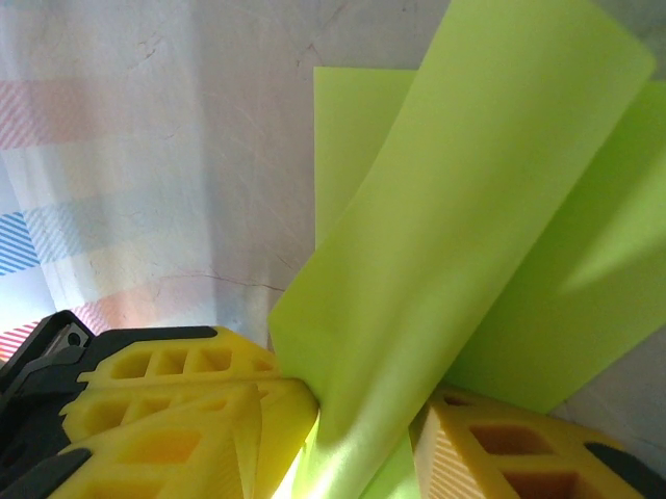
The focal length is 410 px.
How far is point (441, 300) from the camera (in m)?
0.069
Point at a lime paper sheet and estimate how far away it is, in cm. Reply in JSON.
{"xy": [507, 113], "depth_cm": 5.5}
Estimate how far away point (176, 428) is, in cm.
7.1
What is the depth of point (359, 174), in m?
0.085
